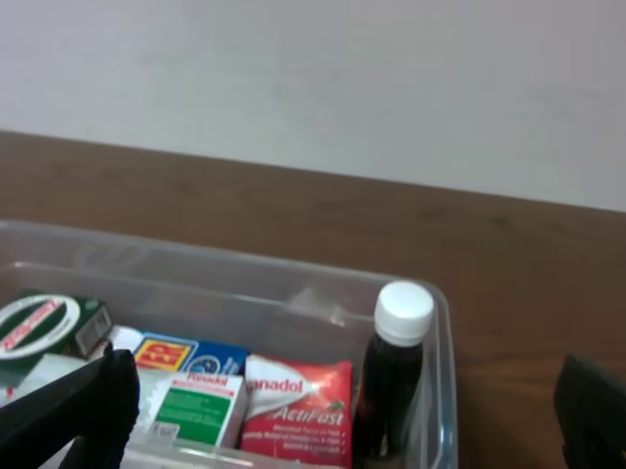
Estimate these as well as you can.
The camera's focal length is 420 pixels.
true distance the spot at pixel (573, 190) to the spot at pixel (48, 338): 593 millimeters
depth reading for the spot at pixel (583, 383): 82 millimeters
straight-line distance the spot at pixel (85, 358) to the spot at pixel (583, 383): 292 millimeters
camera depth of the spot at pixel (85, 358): 286 millimeters
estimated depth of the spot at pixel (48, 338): 270 millimeters
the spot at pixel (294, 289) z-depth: 279 millimeters
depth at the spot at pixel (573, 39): 464 millimeters
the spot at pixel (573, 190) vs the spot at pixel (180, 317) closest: the spot at pixel (180, 317)
